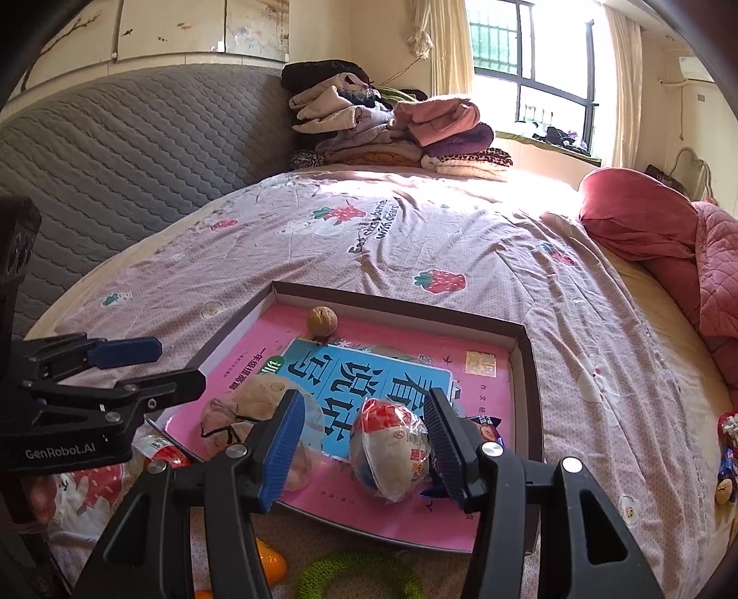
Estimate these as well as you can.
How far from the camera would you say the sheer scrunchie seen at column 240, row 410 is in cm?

~17.8 centimetres

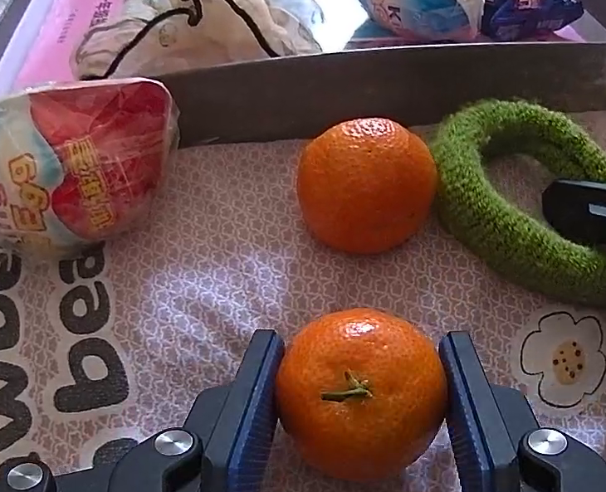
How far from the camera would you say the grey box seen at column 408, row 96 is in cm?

~18.2 centimetres

